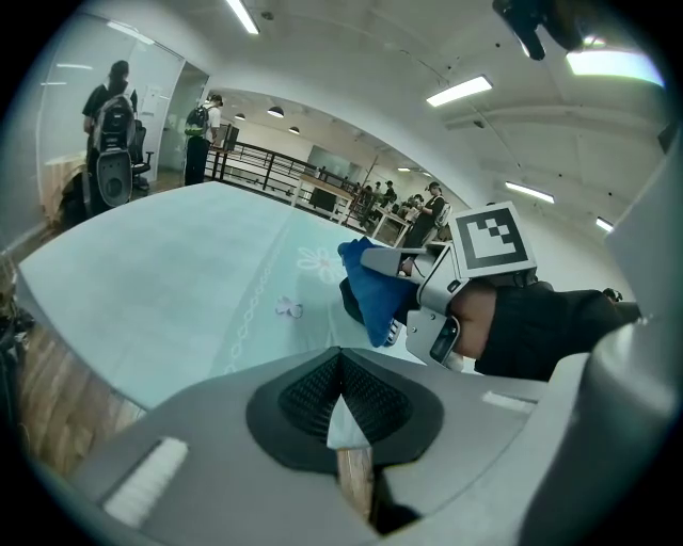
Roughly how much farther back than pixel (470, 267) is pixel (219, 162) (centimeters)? roughly 252.9 centimeters
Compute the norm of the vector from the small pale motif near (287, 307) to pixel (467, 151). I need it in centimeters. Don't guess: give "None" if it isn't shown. roughly 546.9 centimeters
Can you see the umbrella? no
